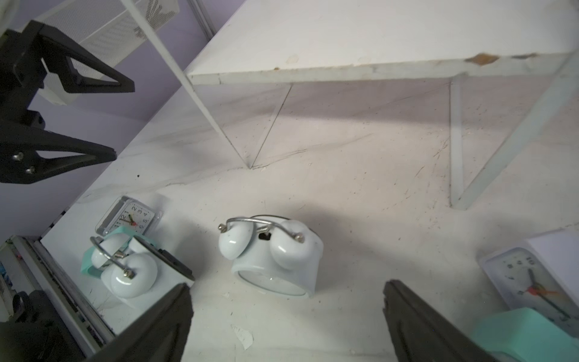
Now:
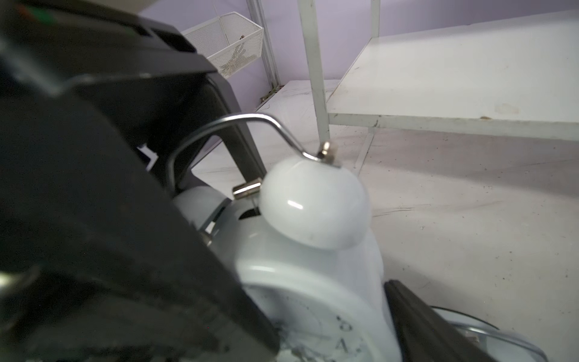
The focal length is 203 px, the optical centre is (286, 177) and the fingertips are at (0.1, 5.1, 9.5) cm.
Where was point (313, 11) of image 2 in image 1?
out of view
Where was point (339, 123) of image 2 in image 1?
[198, 83]
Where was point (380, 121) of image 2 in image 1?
[221, 78]
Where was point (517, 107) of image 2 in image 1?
[299, 57]
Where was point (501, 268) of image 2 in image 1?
[355, 186]
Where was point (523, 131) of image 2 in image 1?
[300, 77]
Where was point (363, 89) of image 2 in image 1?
[220, 49]
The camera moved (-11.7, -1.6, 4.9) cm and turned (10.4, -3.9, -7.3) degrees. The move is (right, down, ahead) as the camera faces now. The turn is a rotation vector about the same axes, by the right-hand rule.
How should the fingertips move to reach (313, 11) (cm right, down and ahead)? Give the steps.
In image 1: out of view, so can't triangulate
Depth by eye ≈ 13.4 cm
Right of the camera ≈ 1.8 cm
Down from the camera ≈ -10.2 cm
From the fingertips = (right, down, depth) - fingertips = (1.8, -10.2, 13.4) - (0.1, 5.1, 9.5) = (1.7, -15.3, 3.9) cm
Would the fingertips close on that exact spot? no
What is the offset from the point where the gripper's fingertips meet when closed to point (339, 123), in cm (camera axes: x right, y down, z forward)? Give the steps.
In image 1: (198, 83)
Lens distortion: small
Without the rotation = (198, 83) rotated by (-10.4, 3.9, 7.3) degrees = (228, 118)
Parallax in x = 228 - 339 = -111 px
Pixels from centre = 228 - 286 = -58 px
Depth = (focal length × move right - pixels from centre × move ahead) / parallax = (203 × (-11.7) - (-58) × 4.9) / (-111) = (-2375.1 - (-284.2)) / (-111) = -2090.9 / (-111) = 18.8 cm
Right of the camera ≈ 4.9 cm
Down from the camera ≈ -4.6 cm
From the fingertips = (right, down, depth) - fingertips = (4.9, -4.6, 18.8) - (0.1, 5.1, 9.5) = (4.8, -9.7, 9.3) cm
Would the fingertips close on that exact spot? no
